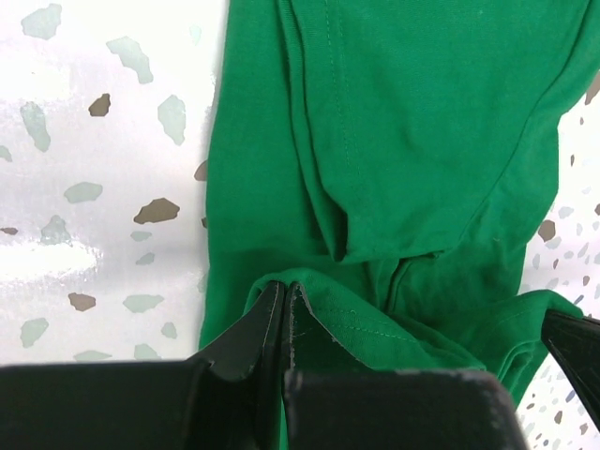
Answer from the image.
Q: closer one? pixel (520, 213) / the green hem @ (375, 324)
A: the green hem @ (375, 324)
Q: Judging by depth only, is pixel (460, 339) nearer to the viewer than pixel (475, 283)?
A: Yes.
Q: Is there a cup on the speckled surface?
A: No, there is no cup in view.
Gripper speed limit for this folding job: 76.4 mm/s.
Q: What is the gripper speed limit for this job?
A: 76.4 mm/s
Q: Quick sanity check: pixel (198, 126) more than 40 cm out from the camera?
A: No.
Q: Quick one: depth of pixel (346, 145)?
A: The camera is 17.2 cm from pixel (346, 145).
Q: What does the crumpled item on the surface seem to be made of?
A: Soft fabric
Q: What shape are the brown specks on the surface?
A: Irregular, chip-like patches
